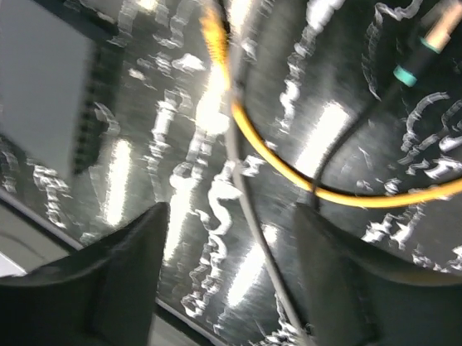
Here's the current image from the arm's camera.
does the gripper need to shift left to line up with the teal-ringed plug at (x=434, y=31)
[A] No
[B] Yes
[A] No
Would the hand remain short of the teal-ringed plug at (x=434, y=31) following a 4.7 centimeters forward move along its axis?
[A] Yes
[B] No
[A] Yes
